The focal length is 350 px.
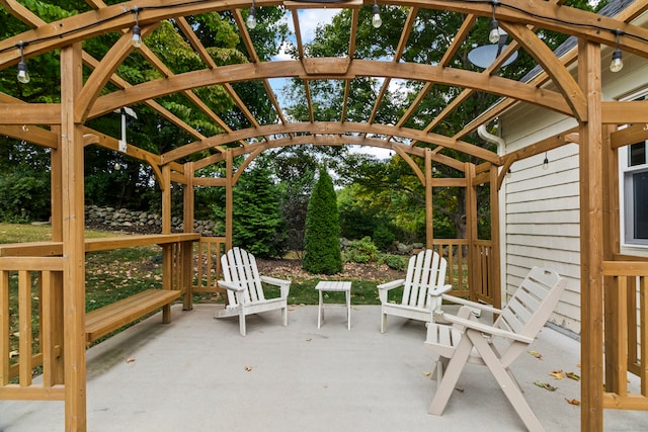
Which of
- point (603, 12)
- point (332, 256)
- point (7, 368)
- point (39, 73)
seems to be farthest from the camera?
point (332, 256)

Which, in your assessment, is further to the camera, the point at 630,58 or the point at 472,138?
the point at 472,138

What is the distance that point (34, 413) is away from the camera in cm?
221

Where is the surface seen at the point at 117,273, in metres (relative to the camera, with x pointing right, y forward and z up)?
(-3.88, 6.54, -1.09)

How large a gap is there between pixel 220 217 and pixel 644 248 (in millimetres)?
7560

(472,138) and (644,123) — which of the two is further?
(472,138)

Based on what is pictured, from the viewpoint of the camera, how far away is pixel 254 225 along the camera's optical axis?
7.87m

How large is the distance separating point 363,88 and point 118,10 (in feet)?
23.6

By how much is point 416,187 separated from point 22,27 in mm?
7726

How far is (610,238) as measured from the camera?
8.04ft

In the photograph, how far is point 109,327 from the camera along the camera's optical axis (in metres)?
2.77

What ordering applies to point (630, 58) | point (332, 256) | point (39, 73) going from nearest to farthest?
point (630, 58)
point (39, 73)
point (332, 256)

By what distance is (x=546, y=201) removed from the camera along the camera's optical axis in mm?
4316

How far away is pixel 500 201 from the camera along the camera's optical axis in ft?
17.4

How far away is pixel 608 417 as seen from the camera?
2.19 m

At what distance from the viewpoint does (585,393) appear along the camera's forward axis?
76.6 inches

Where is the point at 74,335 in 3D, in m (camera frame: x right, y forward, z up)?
(-1.47, 2.04, -0.70)

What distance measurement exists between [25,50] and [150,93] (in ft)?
3.19

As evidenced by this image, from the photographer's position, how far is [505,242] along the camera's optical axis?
207 inches

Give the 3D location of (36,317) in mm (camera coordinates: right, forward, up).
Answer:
(-3573, 4320, -1260)

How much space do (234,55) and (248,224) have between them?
11.5 feet

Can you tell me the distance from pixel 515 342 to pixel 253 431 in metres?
1.69
